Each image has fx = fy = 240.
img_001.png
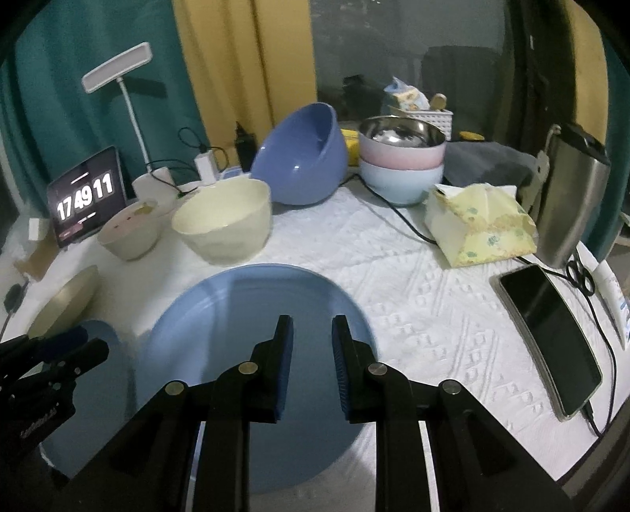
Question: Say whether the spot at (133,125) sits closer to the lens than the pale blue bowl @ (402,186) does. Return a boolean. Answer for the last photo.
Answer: False

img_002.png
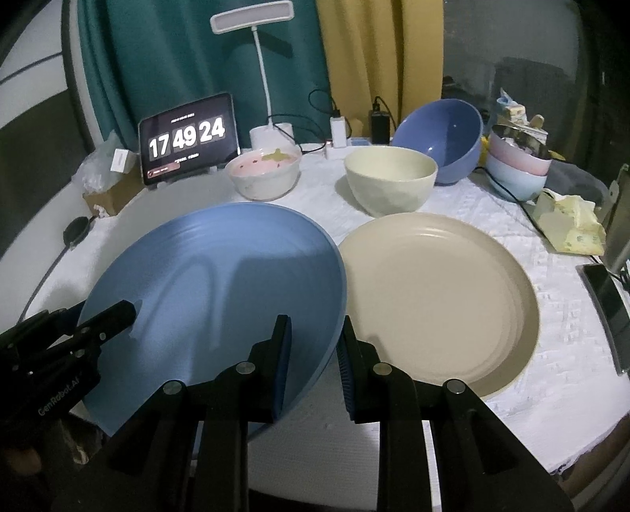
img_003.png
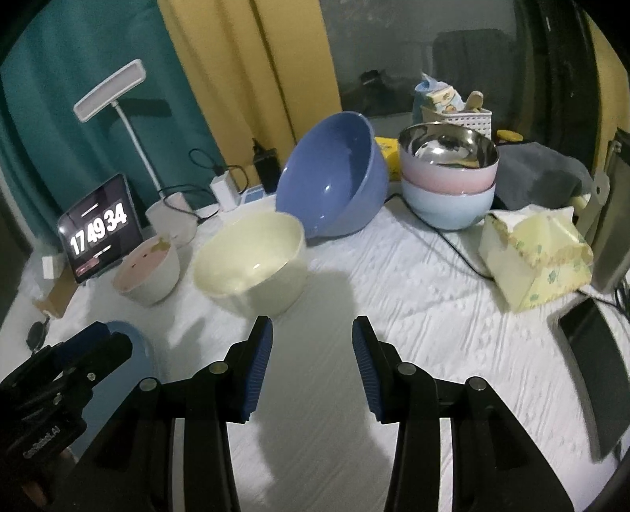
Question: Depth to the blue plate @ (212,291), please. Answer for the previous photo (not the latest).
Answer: 168 millimeters.

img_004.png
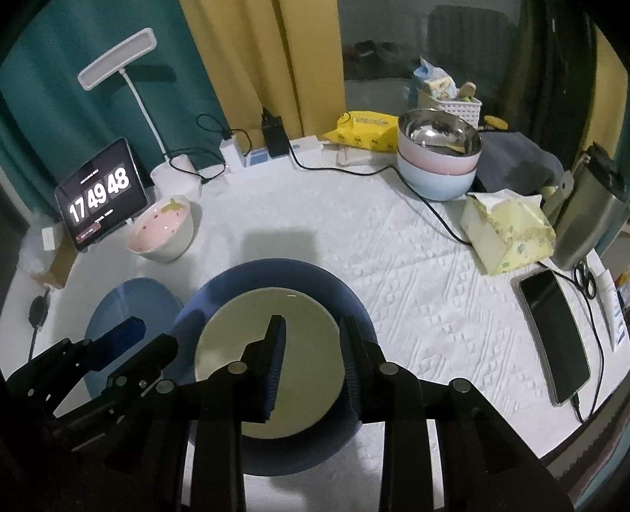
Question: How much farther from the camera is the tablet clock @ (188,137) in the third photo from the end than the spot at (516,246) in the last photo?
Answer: 240 millimeters.

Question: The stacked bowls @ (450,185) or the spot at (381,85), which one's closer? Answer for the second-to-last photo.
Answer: The stacked bowls @ (450,185).

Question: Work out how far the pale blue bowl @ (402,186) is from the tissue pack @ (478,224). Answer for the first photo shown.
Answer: 110 millimeters.

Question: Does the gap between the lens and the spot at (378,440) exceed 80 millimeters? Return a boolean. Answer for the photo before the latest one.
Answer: True

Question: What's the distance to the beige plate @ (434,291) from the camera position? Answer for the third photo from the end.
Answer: 201 millimeters.

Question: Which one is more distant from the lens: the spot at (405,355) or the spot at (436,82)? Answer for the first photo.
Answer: The spot at (436,82).

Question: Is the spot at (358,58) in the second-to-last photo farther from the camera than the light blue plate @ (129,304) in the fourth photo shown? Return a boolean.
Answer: True

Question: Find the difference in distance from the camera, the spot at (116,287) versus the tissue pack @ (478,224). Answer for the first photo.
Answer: 75 millimeters.

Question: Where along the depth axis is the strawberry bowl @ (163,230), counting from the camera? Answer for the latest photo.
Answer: 358 millimeters.

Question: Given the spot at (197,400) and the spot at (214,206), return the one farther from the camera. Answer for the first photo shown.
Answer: The spot at (214,206).

